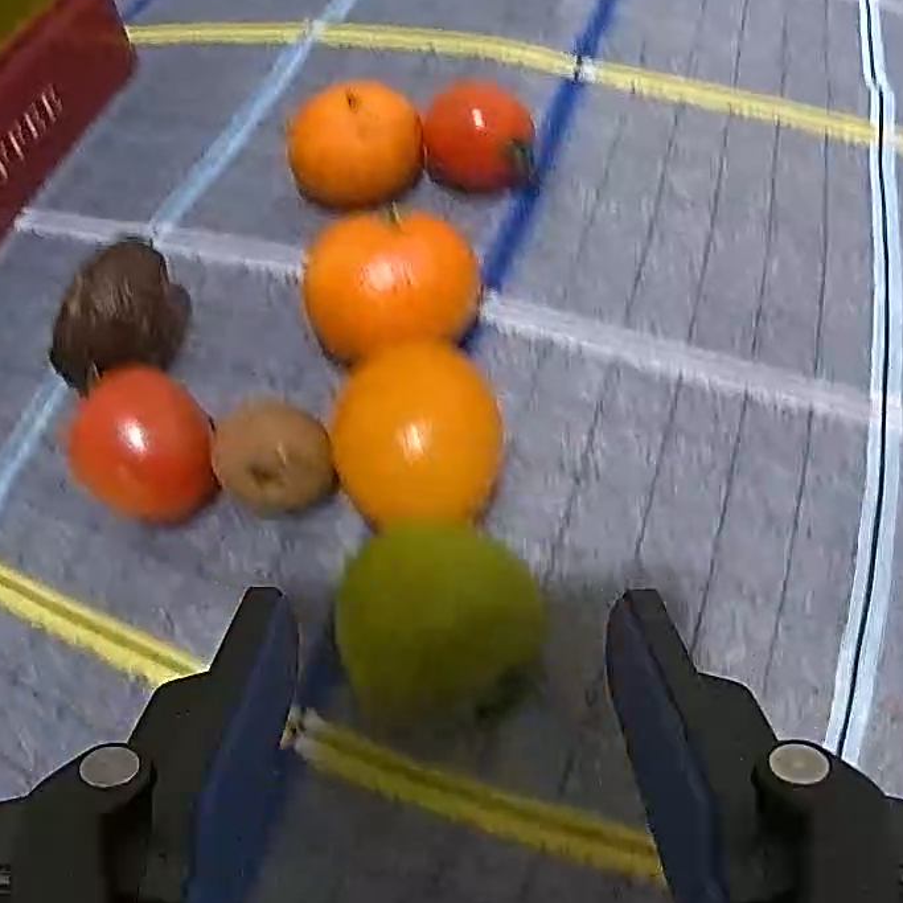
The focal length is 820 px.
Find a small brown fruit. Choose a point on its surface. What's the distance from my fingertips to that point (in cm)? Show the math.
Where the fingertips would meet: pixel (454, 624), depth ≈ 12.9 cm
Small brown fruit: pixel (271, 455), depth ≈ 16.1 cm
Forward = object depth − fingertip depth = 16.1 − 12.9 = 3.2 cm
Right of the fingertips ≈ -3.6 cm
Down from the fingertips ≈ -2.5 cm
Distance = √(forward² + right² + down²) = √(3.2² + (-3.6)² + (-2.5)²) = 5.4 cm
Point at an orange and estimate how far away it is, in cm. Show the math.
Pixel: (418, 430)
Opposite edges: (329, 438), (504, 428)
Size in the image = √((504 − 329)² + (438 − 428)²) = 175 px
Real size ≈ 3.4 cm
Distance from the camera = focal length × real size / size in the image = 820 × 3.4 / 175 = 15.9 cm
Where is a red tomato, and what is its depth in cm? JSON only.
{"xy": [139, 444], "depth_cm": 16.2}
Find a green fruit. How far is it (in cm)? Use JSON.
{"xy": [440, 620], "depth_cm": 13.0}
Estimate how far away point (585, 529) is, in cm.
16.9
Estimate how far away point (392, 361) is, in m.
0.161
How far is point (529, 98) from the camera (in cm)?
25.0
